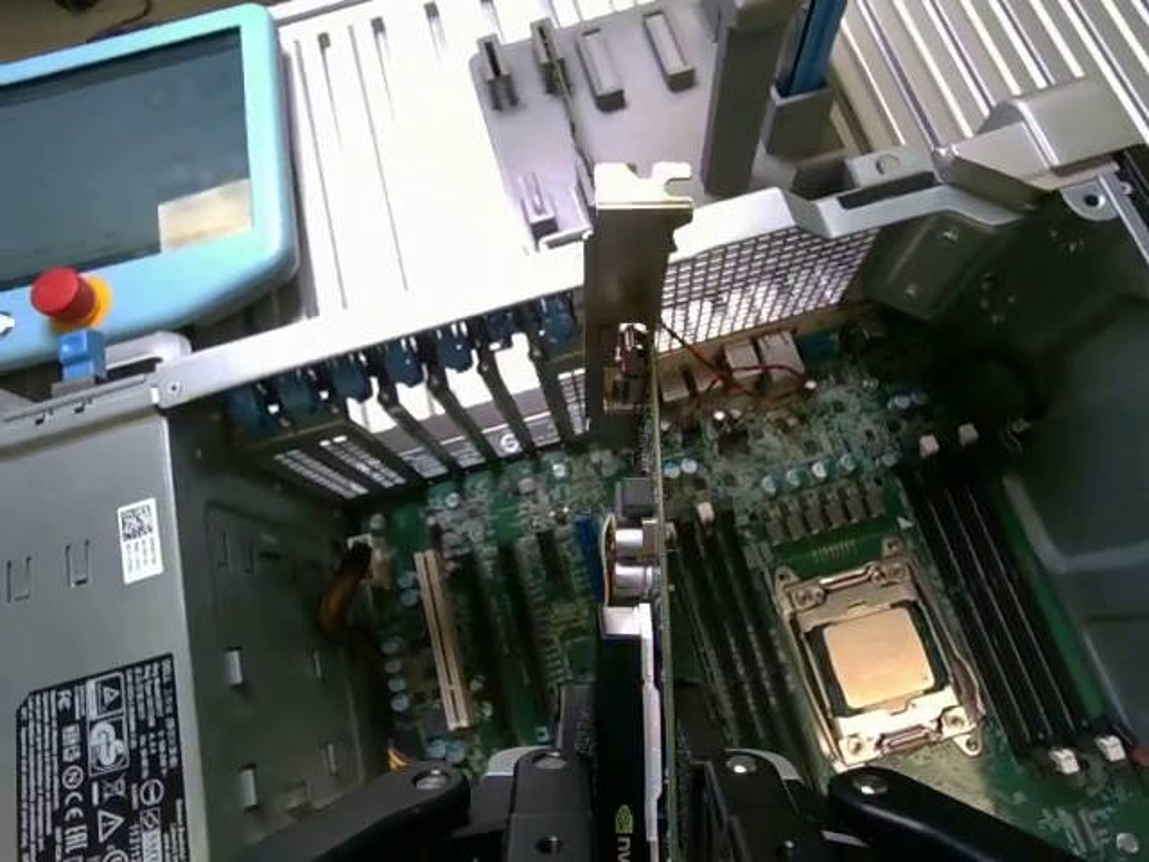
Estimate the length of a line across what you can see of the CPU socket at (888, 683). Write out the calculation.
Physical span ≈ 8.3 cm
Edge pixels: (854, 570), (908, 749)
Span in the image = √((908 − 854)² + (749 − 570)²) = 187 px
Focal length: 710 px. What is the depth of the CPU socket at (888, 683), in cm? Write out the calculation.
Distance = focal length × physical span / span in the image = 710 × 8.3 / 187 = 31.5 cm
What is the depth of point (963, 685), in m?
0.326
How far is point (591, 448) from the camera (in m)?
0.378
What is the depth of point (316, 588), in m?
0.324
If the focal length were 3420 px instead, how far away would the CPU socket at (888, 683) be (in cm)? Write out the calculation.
Distance = focal length × physical span / span in the image = 3420 × 8.3 / 187 = 151.8 cm
